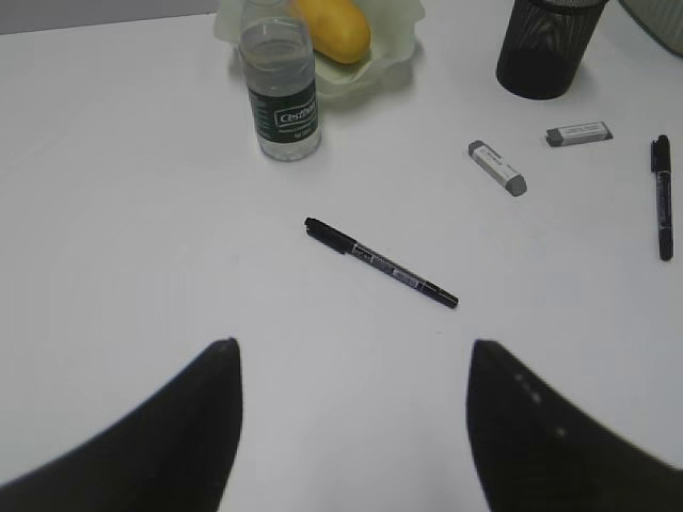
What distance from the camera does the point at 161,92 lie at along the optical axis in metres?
0.545

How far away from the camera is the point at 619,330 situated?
1.269ft

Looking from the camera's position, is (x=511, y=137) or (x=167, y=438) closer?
(x=167, y=438)

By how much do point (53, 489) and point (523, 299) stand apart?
1.244 ft

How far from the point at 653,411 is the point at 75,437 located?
380 millimetres

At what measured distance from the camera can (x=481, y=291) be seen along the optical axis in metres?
0.405

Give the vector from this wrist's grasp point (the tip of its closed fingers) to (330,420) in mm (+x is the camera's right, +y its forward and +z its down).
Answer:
(-10, 228, 90)

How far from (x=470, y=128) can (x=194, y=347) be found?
323 millimetres

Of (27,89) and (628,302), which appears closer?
(628,302)

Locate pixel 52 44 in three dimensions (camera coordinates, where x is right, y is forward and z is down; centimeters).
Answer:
(-32.4, 59.4, -21.6)

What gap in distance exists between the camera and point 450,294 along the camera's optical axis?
1.310 ft

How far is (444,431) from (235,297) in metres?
0.179

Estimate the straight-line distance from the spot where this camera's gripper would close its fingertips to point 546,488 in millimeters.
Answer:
52

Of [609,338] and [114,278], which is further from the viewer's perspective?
[114,278]

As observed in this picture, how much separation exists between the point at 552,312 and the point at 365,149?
218 millimetres

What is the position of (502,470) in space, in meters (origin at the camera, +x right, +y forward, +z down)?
(0.029, 0.097, 0.043)

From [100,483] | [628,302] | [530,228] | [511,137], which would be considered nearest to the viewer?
[100,483]

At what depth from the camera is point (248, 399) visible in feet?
1.171

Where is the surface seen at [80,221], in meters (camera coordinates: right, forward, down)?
(-0.221, 0.447, -0.013)

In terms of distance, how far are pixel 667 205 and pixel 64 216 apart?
0.509m

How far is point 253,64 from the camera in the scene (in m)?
0.406

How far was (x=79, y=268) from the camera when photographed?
0.419m

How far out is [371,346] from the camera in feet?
1.244

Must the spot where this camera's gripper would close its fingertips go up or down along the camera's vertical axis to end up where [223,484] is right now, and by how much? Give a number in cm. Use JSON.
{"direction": "down", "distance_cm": 1.9}

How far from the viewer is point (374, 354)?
1.232 ft

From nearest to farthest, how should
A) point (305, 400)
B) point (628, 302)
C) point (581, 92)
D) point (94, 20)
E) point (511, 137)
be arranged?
point (305, 400) < point (628, 302) < point (511, 137) < point (581, 92) < point (94, 20)

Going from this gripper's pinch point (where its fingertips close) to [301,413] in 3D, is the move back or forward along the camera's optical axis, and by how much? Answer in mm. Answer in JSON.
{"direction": "forward", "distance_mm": 231}
